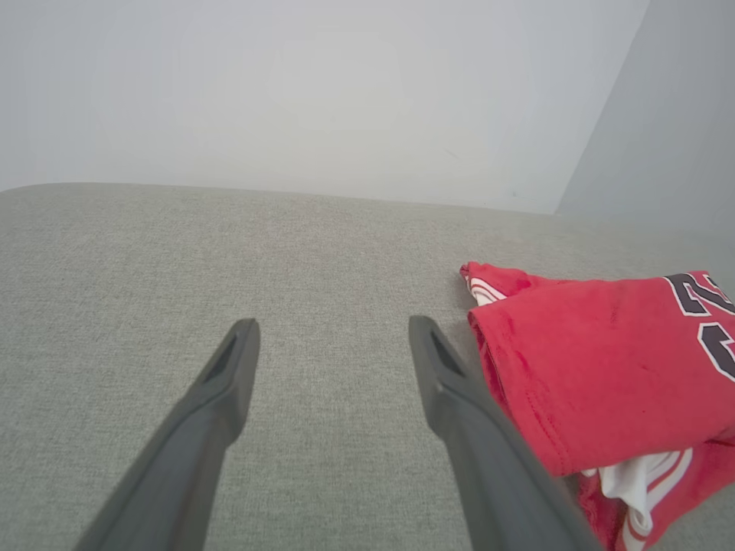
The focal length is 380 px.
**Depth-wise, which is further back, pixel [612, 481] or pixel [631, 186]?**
It would be pixel [631, 186].

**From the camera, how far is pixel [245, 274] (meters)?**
0.307 m.

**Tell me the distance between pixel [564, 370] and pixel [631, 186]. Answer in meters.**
About 0.713 m apart.

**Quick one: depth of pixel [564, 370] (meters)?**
About 0.227 m.

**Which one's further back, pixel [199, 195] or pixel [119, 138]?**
Pixel [119, 138] is the farther one.

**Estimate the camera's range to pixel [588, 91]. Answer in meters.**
Pixel [588, 91] sits about 0.653 m away.

